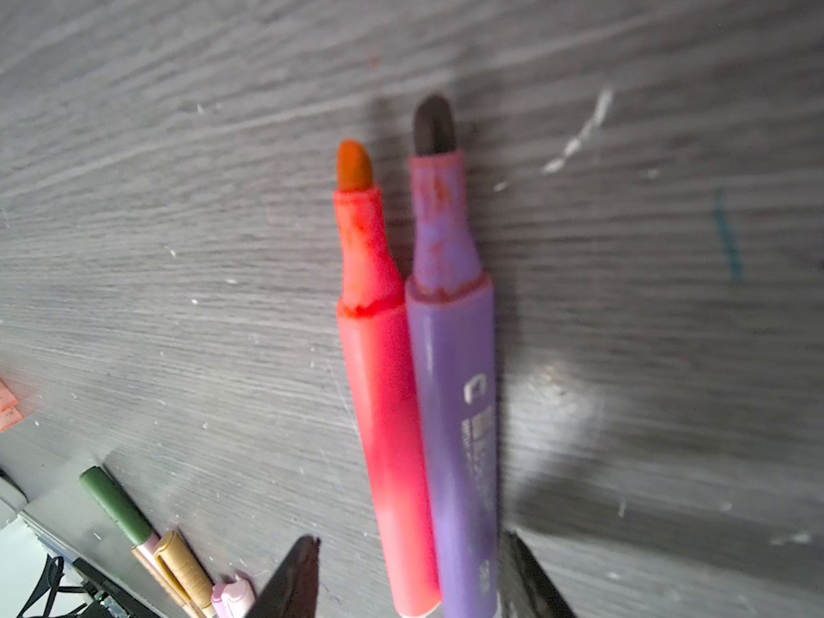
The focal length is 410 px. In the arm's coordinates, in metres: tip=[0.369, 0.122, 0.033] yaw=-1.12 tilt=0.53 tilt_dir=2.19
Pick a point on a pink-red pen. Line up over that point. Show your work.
Pink-red pen: at (390, 408)
Where the gripper would land: (414, 543)
Gap right in the image ≈ -0.005 m
Gap up in the image ≈ 0.037 m
Image right, in the arm's axes = (cos(yaw), sin(yaw)) = (cos(-1.12), sin(-1.12)) = (0.436, -0.900)
Image up, in the arm's axes = (-sin(yaw), cos(yaw)) = (0.900, 0.436)
Move = gap right · image right + gap up · image up = -0.005 · (0.436, -0.900) + 0.037 · (0.900, 0.436) = (0.031, 0.021) m
New position = tip + move = (0.369, 0.122) + (0.031, 0.021) = (0.400, 0.143) m
Distance to move = √(0.031² + 0.021²) = 0.037 m
Lined up to begin with (within 0.02 m)? 0.037 ≥ 0.02, so no
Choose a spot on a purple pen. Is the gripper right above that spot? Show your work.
Purple pen: at (454, 420)
Where the gripper would land: (414, 543)
Gap right in the image ≈ 0.008 m
Gap up in the image ≈ 0.039 m
Image right, in the arm's axes = (cos(yaw), sin(yaw)) = (cos(-1.12), sin(-1.12)) = (0.436, -0.900)
Image up, in the arm's axes = (-sin(yaw), cos(yaw)) = (0.900, 0.436)
Move = gap right · image right + gap up · image up = 0.008 · (0.436, -0.900) + 0.039 · (0.900, 0.436) = (0.039, 0.010) m
New position = tip + move = (0.369, 0.122) + (0.039, 0.010) = (0.408, 0.132) m
Distance to move = √(0.039² + 0.010²) = 0.040 m
Lined up (within 0.02 m)? 0.040 ≥ 0.02, so no
